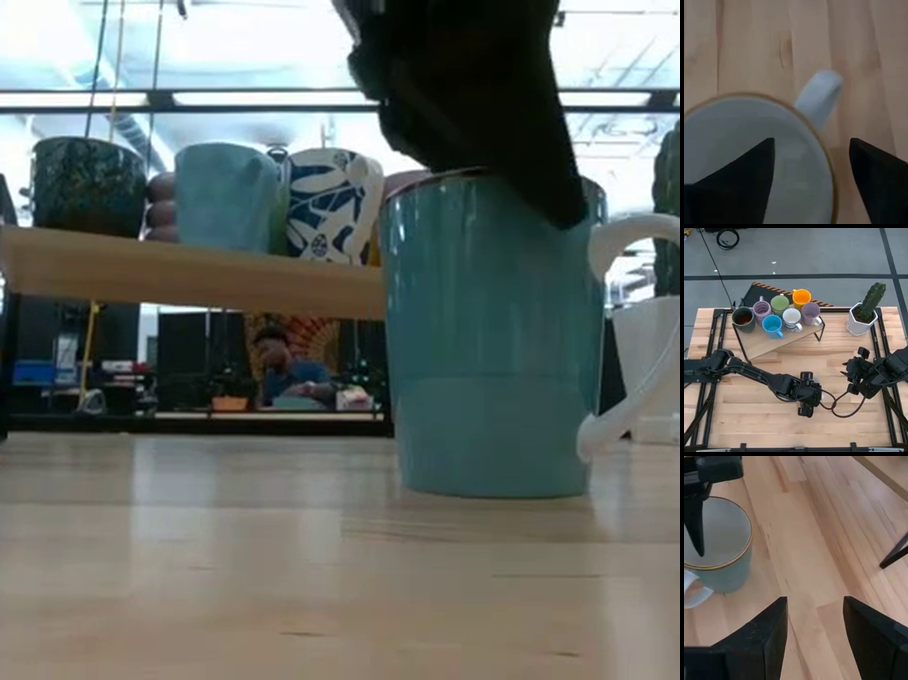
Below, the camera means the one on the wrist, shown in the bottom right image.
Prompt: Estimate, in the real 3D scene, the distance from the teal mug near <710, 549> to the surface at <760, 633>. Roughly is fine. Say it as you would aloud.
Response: seven inches

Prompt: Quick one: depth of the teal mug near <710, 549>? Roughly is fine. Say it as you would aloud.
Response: nine inches

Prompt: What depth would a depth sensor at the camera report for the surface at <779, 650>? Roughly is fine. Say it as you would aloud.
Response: three inches

